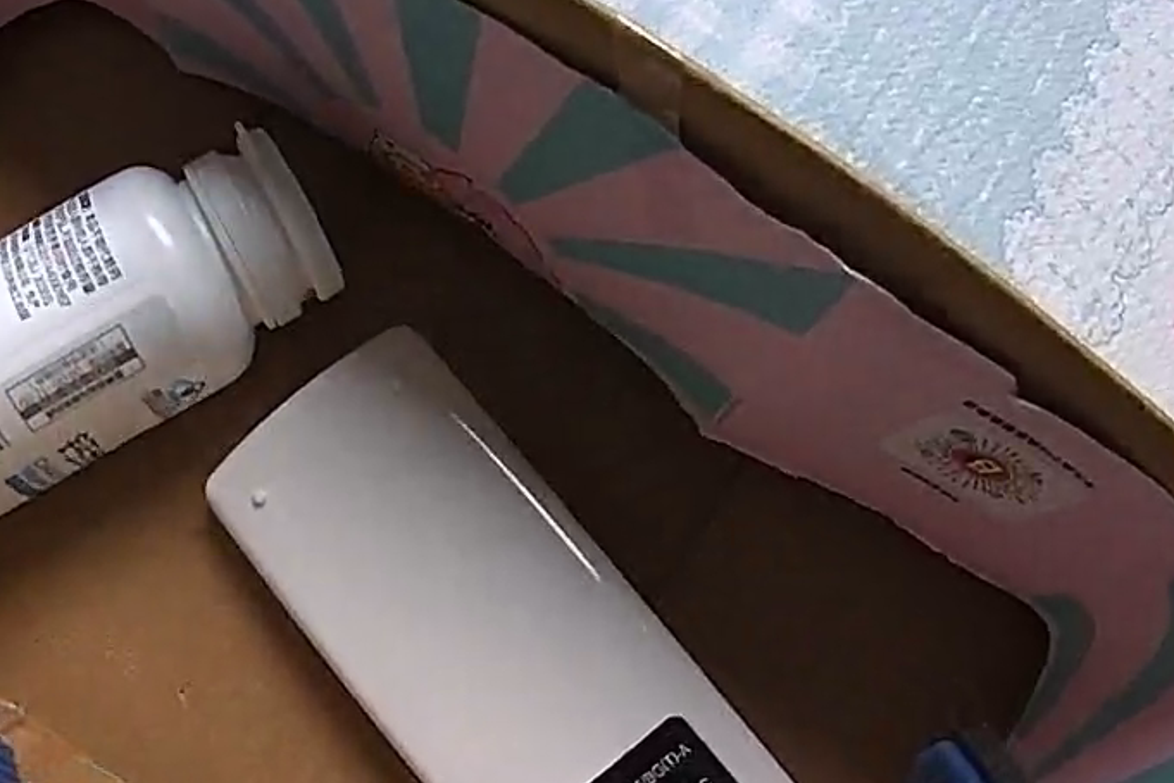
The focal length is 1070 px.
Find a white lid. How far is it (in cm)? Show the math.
Position in the image: (259, 211)
Edges: (229, 157), (303, 305)
Size in the image = √((303 − 229)² + (305 − 157)²) = 165 px
True size ≈ 3.3 cm
Distance from the camera = focal length × true size ÷ size in the image = 1070 × 3.3 ÷ 165 = 21.4 cm
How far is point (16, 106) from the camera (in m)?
0.239
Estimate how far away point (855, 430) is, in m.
0.182
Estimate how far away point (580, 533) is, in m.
0.206
